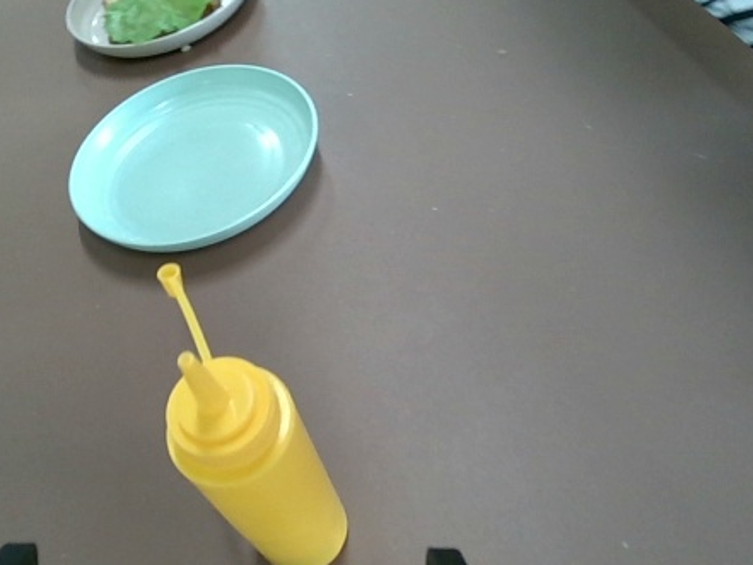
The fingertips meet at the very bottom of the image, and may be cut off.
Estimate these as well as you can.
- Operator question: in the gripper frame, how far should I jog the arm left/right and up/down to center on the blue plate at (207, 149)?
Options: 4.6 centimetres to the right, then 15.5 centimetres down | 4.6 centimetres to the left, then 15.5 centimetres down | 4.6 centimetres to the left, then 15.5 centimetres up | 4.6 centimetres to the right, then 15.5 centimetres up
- 4.6 centimetres to the left, then 15.5 centimetres up
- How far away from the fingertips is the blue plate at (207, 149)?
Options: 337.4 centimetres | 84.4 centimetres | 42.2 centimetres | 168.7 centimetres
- 42.2 centimetres
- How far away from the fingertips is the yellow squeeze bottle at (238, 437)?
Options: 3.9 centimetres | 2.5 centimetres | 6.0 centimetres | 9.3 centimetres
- 6.0 centimetres
